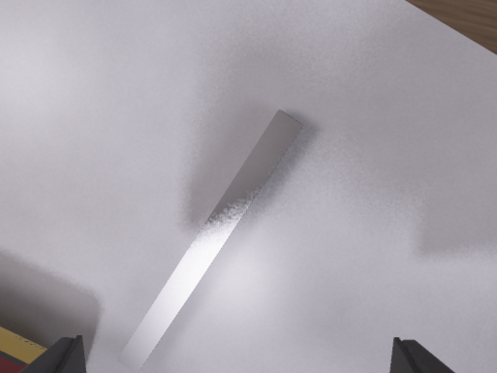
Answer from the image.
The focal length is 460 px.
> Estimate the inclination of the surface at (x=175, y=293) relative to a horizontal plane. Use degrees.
about 0 degrees
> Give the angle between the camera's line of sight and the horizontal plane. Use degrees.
about 78 degrees
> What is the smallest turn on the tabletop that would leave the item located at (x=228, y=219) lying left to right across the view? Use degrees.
about 57 degrees
